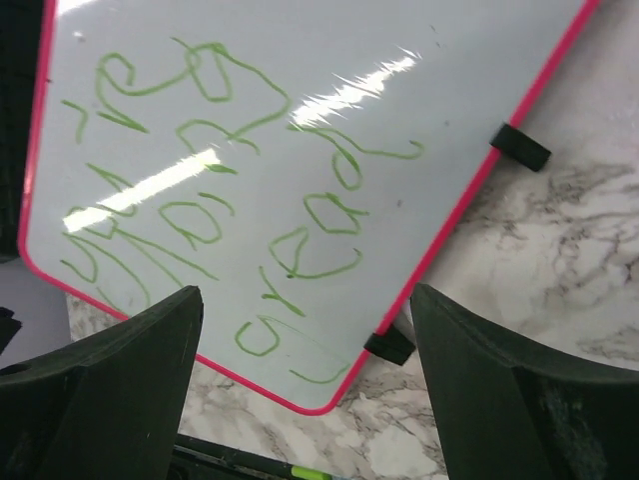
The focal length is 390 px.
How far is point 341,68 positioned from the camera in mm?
216

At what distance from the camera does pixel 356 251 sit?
0.252 metres

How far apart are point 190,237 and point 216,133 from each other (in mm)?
76

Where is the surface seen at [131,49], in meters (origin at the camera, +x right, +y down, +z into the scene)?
(-0.116, -0.117, 0.235)

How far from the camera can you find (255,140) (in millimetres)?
240

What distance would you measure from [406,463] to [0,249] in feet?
1.857

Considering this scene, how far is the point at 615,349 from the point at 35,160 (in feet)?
1.271

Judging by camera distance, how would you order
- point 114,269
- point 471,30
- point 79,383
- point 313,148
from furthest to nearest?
point 114,269 > point 313,148 > point 471,30 > point 79,383

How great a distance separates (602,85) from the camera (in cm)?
20.8

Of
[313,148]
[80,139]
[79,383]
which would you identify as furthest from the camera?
[80,139]

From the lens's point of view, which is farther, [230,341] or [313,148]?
[230,341]

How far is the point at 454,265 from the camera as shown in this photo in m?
0.262

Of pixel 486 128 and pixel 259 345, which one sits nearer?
pixel 486 128

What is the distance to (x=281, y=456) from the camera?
376 mm

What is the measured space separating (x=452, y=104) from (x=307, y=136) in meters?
0.084

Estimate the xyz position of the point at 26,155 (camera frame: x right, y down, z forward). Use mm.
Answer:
(-419, -122, 548)

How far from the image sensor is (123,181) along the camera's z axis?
0.880 feet

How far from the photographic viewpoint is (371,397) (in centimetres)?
30.9

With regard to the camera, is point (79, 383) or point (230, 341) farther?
point (230, 341)

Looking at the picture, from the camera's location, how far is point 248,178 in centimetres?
25.0

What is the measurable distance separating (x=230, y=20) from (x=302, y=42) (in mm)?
43

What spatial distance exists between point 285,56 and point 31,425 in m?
0.209

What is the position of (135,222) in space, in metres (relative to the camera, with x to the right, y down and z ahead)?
(-0.133, -0.014, 0.278)
